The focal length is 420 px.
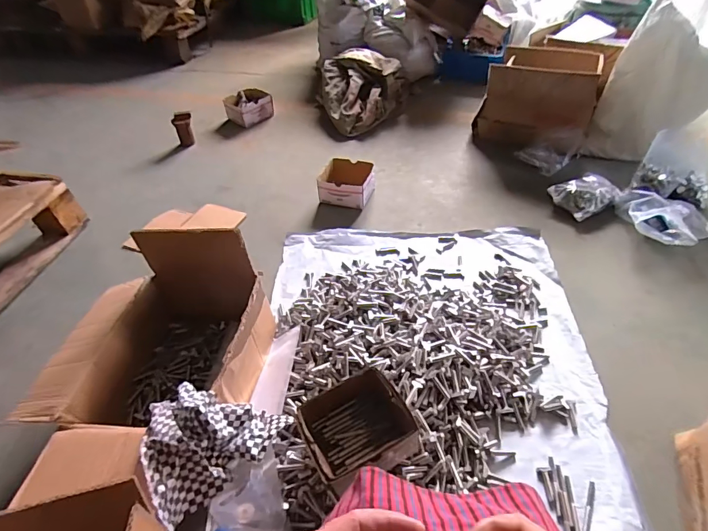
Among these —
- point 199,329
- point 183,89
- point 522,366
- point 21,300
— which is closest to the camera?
point 522,366

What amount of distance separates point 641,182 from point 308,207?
39.17 inches

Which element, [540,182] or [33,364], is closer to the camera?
[33,364]

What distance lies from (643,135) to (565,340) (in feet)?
3.01

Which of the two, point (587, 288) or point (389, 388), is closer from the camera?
point (389, 388)

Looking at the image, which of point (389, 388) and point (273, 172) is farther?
point (273, 172)

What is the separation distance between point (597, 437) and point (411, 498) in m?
0.56

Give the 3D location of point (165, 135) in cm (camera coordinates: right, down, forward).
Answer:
(-76.2, -52.7, 170.3)

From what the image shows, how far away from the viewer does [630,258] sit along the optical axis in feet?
3.52

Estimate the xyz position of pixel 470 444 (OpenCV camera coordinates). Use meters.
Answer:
(0.207, 0.318, 0.748)

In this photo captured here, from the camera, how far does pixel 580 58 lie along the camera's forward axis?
1.47 m

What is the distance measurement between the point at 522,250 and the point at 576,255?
0.14 metres

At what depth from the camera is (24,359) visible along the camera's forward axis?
1.03 meters

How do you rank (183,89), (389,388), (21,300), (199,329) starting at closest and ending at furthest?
(389,388) → (199,329) → (21,300) → (183,89)

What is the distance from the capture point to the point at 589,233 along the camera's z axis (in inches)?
45.95

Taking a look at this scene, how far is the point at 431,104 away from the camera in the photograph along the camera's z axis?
1.78 m

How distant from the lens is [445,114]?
1.73m

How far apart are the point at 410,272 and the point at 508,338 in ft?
1.00

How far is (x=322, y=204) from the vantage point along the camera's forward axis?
1347 mm

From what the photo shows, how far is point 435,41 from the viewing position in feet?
6.51

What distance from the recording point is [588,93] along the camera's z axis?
52.59 inches

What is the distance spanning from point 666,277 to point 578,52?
0.90 meters

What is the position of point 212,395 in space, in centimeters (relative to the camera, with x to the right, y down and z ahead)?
(-22.4, 20.5, 66.5)
